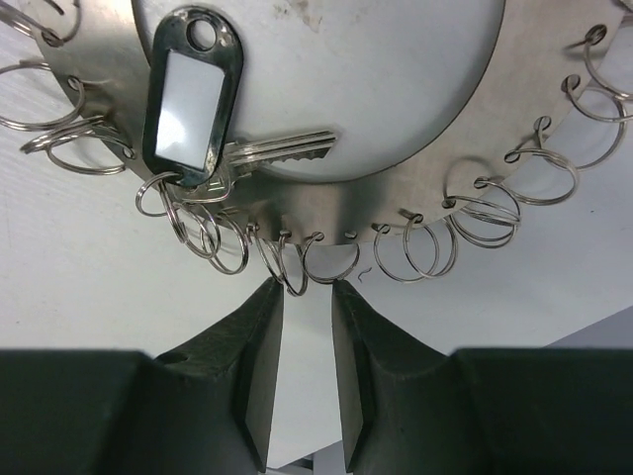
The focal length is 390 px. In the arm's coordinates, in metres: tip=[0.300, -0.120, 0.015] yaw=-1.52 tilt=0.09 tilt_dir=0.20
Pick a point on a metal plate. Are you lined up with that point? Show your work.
Metal plate: at (535, 56)
Spot straight below the gripper: (306, 280)
Offset right in the image ≈ 0.056 m
Offset up in the image ≈ 0.083 m
Image right, in the arm's axes = (cos(yaw), sin(yaw)) = (cos(-1.52), sin(-1.52)) = (0.051, -0.999)
Image up, in the arm's axes = (-sin(yaw), cos(yaw)) = (0.999, 0.051)
Move = offset right × image right + offset up × image up = 0.056 × (0.051, -0.999) + 0.083 × (0.999, 0.051) = (0.086, -0.052) m
New position = tip + move = (0.300, -0.120) + (0.086, -0.052) = (0.386, -0.172) m
Length of the move = √(0.086² + (-0.052)²) = 0.100 m
Lined up (within 0.02 m)? 0.100 ≥ 0.02, so no
